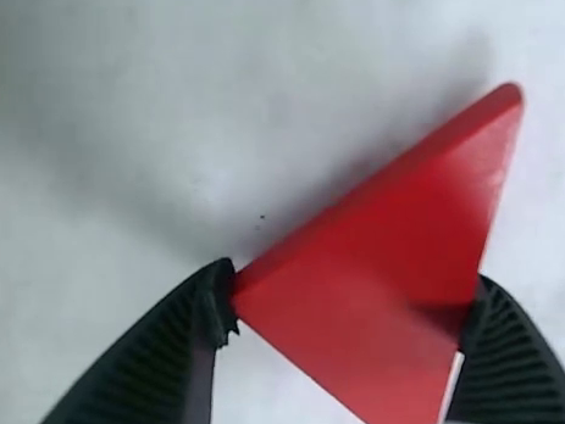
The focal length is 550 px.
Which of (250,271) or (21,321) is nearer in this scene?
(250,271)

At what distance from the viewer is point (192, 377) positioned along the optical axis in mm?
94

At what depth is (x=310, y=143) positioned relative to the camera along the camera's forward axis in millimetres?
106

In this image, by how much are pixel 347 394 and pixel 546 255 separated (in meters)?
0.053

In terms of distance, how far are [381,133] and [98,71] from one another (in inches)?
2.12

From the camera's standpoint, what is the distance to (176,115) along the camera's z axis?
0.106 m

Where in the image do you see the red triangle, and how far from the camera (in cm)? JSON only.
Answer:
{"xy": [389, 262], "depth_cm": 10.7}

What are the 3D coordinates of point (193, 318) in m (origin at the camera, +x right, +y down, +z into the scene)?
(-0.017, 0.020, 0.104)

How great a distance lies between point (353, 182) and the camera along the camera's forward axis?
109 mm

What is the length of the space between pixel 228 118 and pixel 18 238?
0.061 metres

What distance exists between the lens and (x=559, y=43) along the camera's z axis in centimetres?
8.9

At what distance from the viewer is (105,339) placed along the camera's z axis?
0.146 m

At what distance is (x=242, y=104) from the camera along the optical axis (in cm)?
10.3

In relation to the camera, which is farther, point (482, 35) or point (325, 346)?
point (325, 346)

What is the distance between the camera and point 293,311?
0.115 meters

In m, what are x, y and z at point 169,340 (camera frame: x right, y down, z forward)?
(-0.020, 0.023, 0.100)
